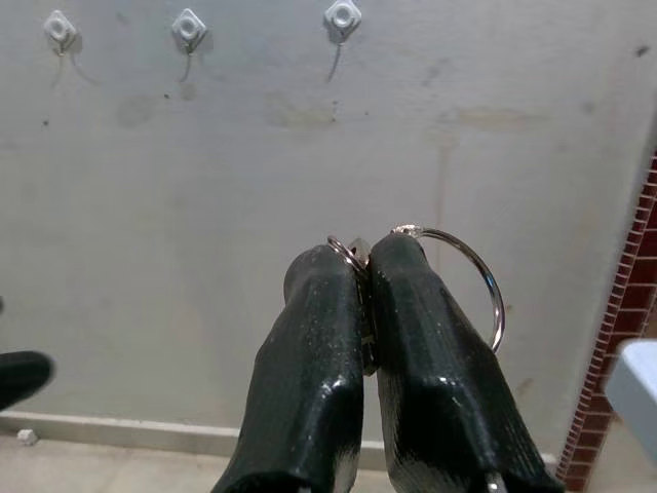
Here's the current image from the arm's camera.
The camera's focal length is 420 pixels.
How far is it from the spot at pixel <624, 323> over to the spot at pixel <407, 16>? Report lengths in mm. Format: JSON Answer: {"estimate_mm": 645}
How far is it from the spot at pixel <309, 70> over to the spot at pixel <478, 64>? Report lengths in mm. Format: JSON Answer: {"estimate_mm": 261}
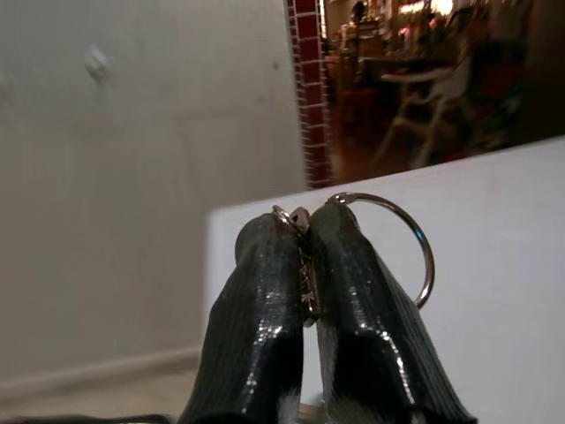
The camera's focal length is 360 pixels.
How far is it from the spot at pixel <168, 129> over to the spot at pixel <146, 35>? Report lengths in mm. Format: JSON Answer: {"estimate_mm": 223}
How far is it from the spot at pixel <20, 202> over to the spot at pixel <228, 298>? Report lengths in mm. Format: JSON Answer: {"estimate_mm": 1128}
